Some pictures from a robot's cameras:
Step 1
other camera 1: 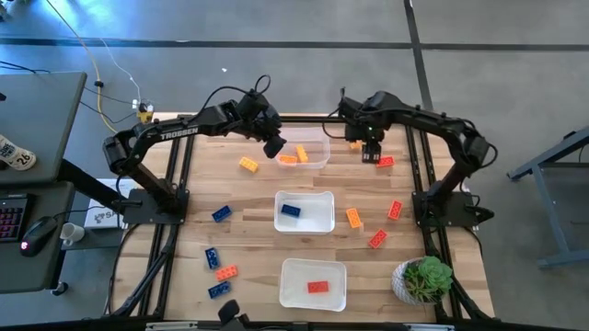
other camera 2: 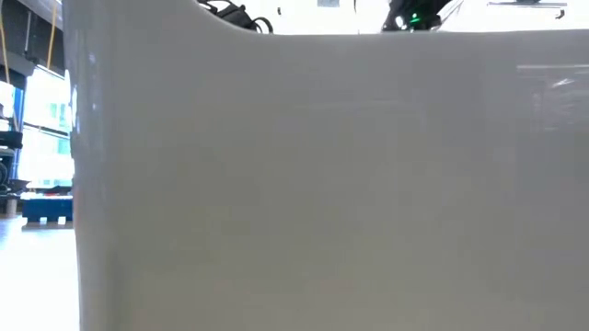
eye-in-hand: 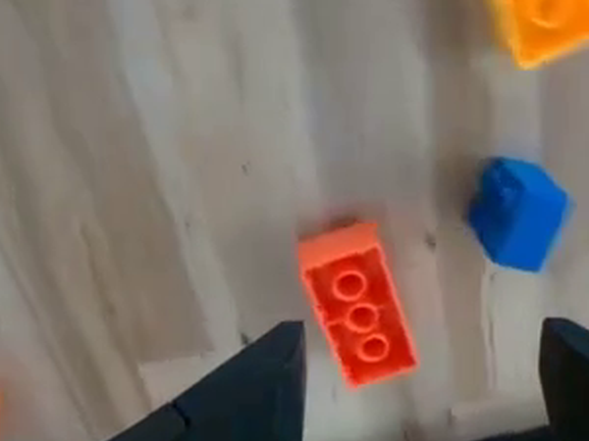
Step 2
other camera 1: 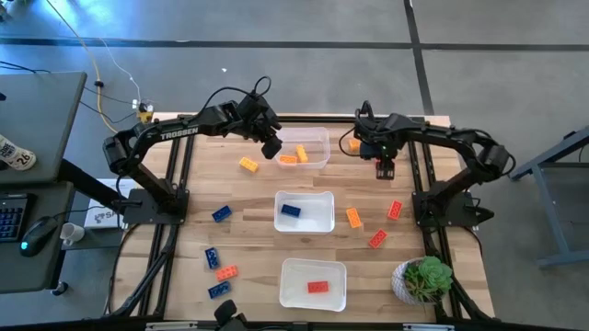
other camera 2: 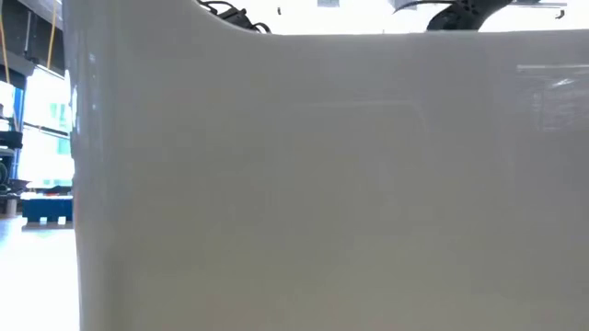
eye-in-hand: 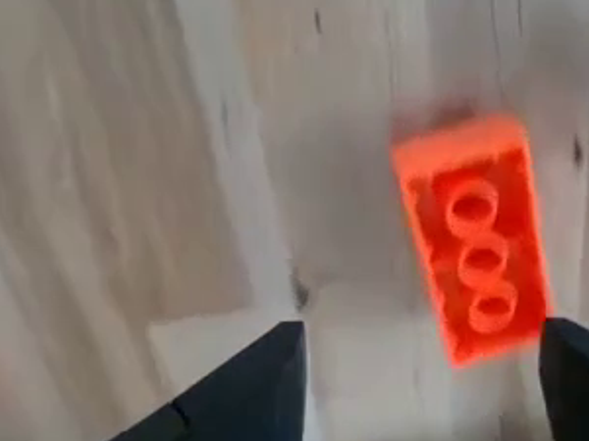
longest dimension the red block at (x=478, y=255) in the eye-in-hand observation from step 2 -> Around 6.6 cm
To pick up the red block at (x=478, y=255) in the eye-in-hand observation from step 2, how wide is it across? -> Around 3.2 cm
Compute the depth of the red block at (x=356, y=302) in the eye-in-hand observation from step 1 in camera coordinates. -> Around 24.8 cm
